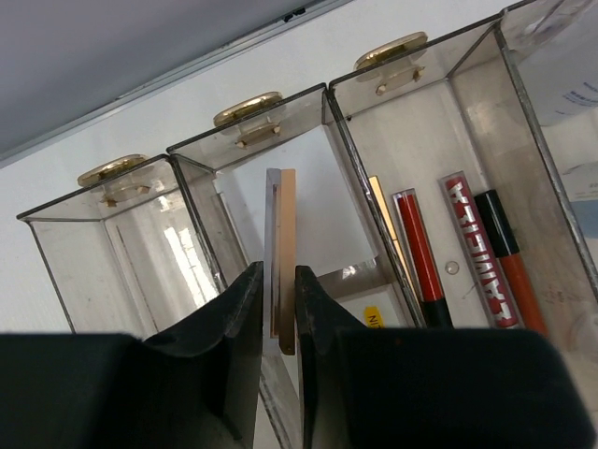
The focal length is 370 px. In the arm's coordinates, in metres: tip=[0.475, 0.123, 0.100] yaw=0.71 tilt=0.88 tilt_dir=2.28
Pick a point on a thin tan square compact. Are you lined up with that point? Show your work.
Thin tan square compact: at (281, 220)
Where the gripper would land, going straight down: (281, 271)
Error right in the image ≈ 0.001 m
Error up in the image ≈ 0.021 m
Image right, in the arm's axes = (cos(yaw), sin(yaw)) = (cos(0.71), sin(0.71)) = (0.758, 0.652)
Image up, in the arm's axes = (-sin(yaw), cos(yaw)) = (-0.652, 0.758)
Move = error right × image right + error up × image up = 0.001 × (0.758, 0.652) + 0.021 × (-0.652, 0.758) = (-0.013, 0.017) m
New position = tip + move = (0.475, 0.123) + (-0.013, 0.017) = (0.462, 0.140) m
Distance to move = √((-0.013)² + 0.017²) = 0.021 m
Lined up (within 0.02 m)? 0.021 ≥ 0.02, so no
